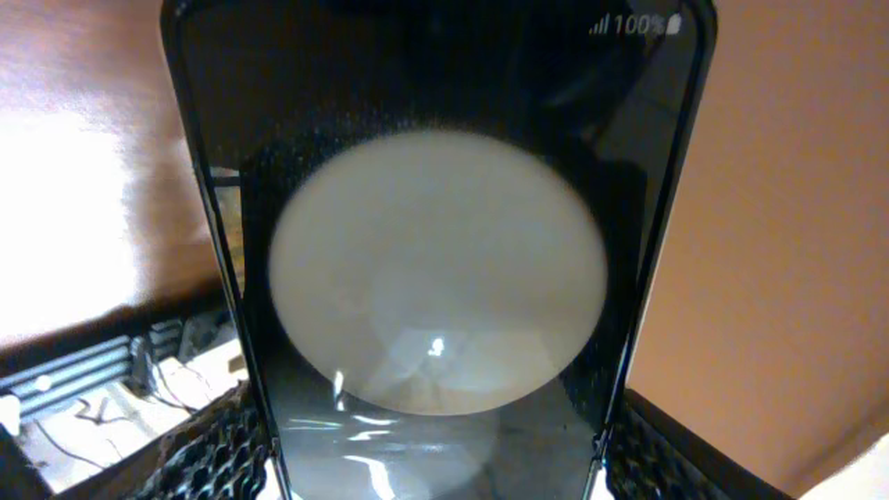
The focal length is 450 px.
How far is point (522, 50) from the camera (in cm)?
6.0
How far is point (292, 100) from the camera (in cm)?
6.4
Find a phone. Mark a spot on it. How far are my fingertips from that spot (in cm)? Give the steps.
Where the fingertips would meet: pixel (440, 410), depth ~ 9.5 cm
Phone: pixel (439, 140), depth ~ 6.6 cm
Forward = object depth - fingertip depth = 6.6 - 9.5 = -2.9 cm
Right of the fingertips ~ 0.0 cm
Down from the fingertips ~ -5.0 cm
Total distance = sqrt(forward**2 + right**2 + down**2) = sqrt((-2.9)**2 + 0.0**2 + (-5.0)**2) = 5.8 cm
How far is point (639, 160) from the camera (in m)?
0.065
